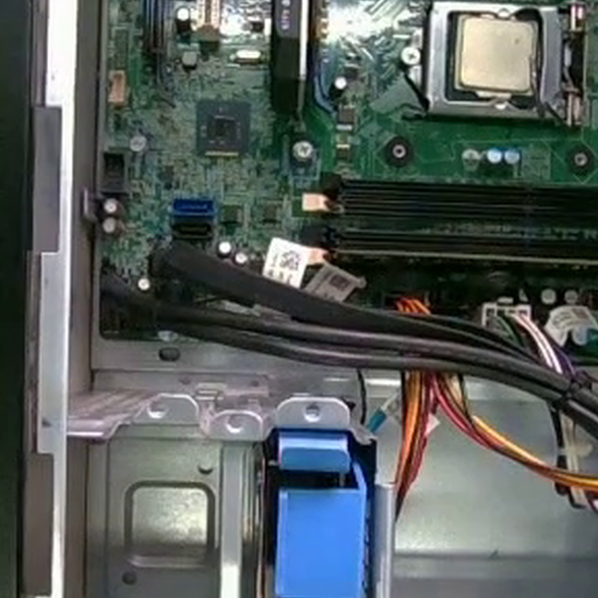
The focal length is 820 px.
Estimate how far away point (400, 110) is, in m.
0.331
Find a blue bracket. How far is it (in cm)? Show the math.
Location: (321, 520)
Endpoints: (279, 515), (367, 517)
Span in pixels = sqrt((367 - 279)^2 + (517 - 515)^2) = 88 px
Actual span: about 2.1 cm
Depth = focal length * actual span / span in pixels = 820 * 2.1 / 88 = 19.6 cm
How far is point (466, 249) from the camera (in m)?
0.319
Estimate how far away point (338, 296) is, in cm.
27.6
